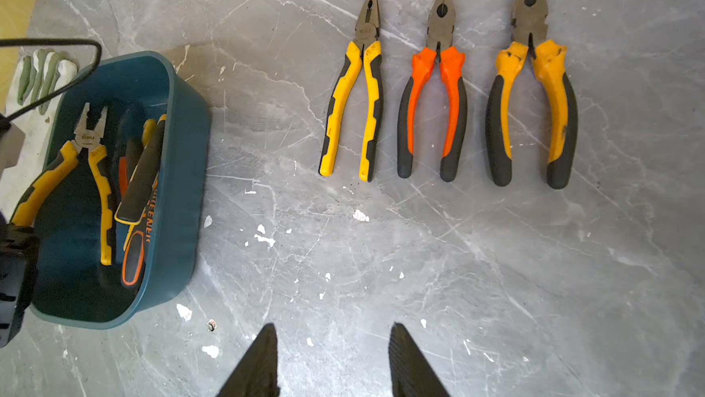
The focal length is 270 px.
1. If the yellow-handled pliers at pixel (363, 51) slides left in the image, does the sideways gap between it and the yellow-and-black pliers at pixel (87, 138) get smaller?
yes
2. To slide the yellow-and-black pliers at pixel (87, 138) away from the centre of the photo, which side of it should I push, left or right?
right
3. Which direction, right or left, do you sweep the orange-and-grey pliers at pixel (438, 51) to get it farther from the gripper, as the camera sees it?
right
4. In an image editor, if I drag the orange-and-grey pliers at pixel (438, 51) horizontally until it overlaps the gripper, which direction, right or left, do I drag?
left
